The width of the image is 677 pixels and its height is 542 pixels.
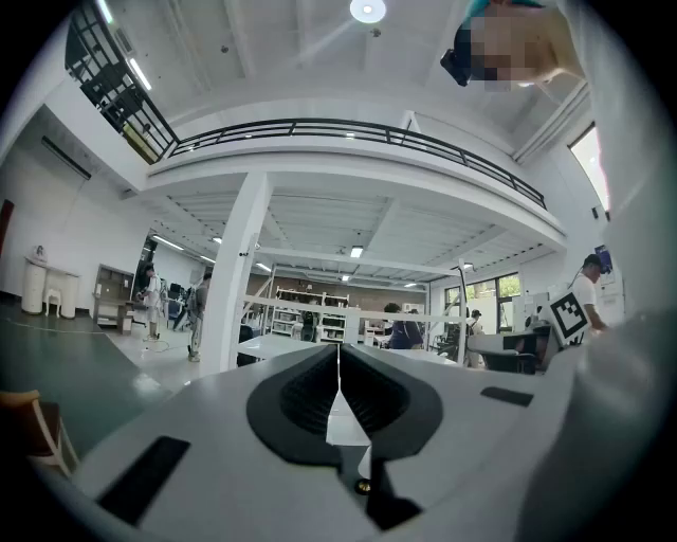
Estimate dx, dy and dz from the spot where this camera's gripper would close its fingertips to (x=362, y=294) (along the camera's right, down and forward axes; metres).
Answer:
(0.988, 0.981, 6.006)

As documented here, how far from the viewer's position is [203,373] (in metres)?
0.92

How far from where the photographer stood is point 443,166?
1327 mm

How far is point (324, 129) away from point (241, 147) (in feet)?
3.82

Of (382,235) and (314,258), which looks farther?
(382,235)

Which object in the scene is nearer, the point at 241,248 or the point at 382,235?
the point at 241,248

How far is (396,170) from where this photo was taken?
4.584 ft

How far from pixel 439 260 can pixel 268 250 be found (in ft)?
12.76

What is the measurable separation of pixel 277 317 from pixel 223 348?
529.9 centimetres

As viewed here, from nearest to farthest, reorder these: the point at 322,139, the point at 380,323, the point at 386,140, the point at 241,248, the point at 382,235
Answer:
the point at 241,248 < the point at 322,139 < the point at 386,140 < the point at 382,235 < the point at 380,323

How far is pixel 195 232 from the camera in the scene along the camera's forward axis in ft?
11.44

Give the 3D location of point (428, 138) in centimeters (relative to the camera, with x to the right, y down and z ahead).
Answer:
(137.1, -193.9, 178.5)

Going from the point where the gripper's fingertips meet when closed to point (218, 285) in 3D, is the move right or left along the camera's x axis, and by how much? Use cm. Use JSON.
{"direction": "left", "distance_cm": 94.8}

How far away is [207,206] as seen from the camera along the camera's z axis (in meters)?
2.43

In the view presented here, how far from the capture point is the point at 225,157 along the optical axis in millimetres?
1433

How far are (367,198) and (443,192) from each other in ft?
3.18

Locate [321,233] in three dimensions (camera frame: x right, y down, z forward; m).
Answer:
(-0.316, -0.706, 3.170)

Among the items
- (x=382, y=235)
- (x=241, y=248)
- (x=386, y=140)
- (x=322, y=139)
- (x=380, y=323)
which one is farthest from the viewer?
(x=380, y=323)

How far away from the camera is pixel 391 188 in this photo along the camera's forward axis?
1.46m

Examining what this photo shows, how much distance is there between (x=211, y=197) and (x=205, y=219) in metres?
1.04

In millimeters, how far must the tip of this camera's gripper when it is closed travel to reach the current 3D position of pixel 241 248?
1366

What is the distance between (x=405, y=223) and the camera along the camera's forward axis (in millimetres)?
2478

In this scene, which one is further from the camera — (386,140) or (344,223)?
(344,223)

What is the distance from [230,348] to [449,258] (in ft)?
13.81

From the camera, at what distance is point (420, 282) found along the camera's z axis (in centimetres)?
184.7

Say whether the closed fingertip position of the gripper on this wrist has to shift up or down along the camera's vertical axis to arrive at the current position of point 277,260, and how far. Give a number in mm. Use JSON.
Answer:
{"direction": "up", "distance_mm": 134}

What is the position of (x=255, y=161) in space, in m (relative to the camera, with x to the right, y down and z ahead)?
(-0.863, -1.138, 1.405)
